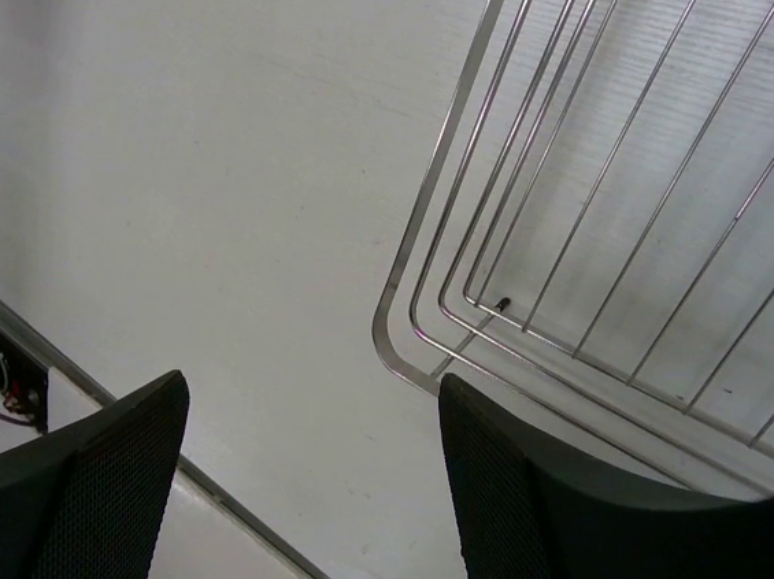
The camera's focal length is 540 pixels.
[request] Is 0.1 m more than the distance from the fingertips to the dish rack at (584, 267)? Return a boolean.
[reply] false
